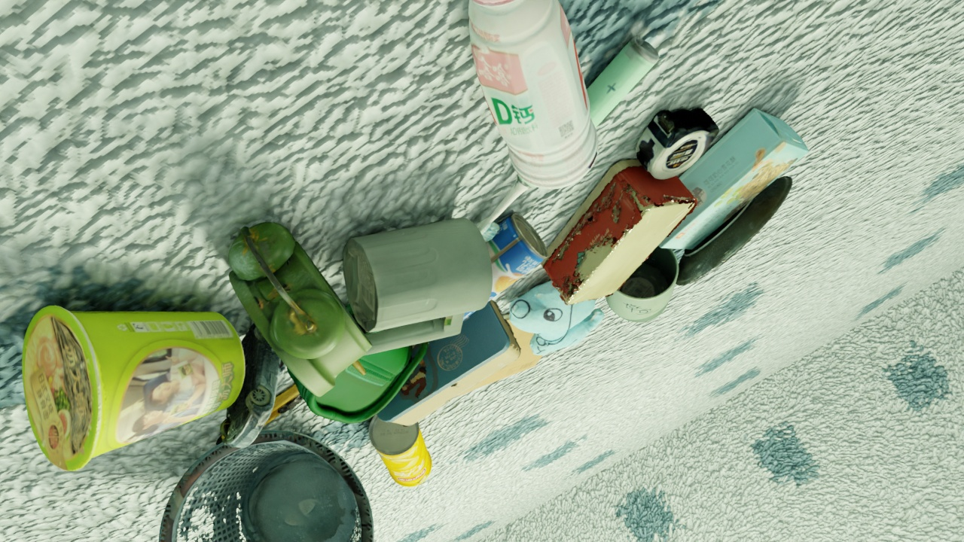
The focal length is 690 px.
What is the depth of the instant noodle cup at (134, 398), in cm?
51.0
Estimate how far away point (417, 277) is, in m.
0.553
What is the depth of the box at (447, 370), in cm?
76.1
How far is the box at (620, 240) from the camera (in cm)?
72.3
